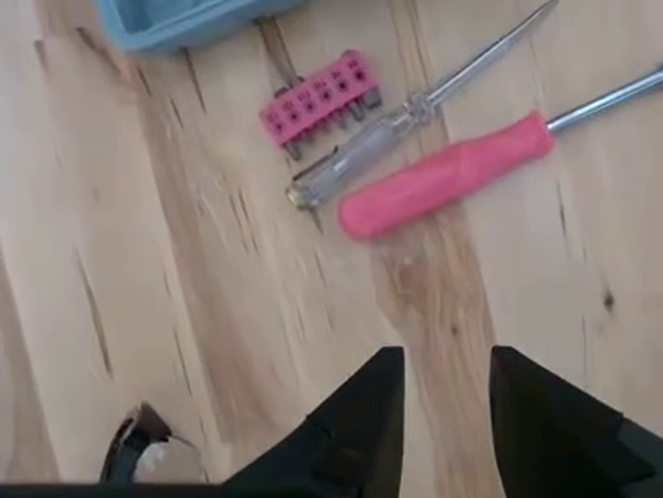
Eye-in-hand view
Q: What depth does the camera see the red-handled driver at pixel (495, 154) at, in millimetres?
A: 205 mm.
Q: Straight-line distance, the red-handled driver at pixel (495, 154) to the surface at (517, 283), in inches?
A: 2.2 in.
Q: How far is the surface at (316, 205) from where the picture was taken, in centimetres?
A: 24.3 cm.
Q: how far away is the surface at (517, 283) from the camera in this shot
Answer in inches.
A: 8.8 in.
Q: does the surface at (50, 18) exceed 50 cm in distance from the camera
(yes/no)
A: No.
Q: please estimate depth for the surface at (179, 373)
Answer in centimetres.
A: 26.2 cm.
